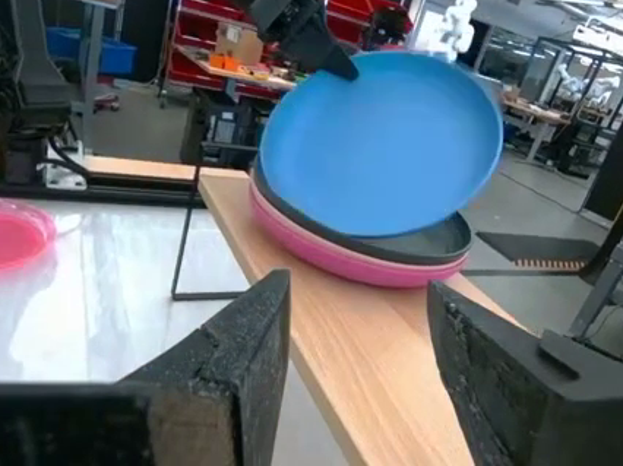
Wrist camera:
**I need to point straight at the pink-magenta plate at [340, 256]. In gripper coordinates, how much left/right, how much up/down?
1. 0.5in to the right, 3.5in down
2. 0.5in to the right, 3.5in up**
1

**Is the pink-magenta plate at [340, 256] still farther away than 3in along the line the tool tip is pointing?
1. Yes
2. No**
1

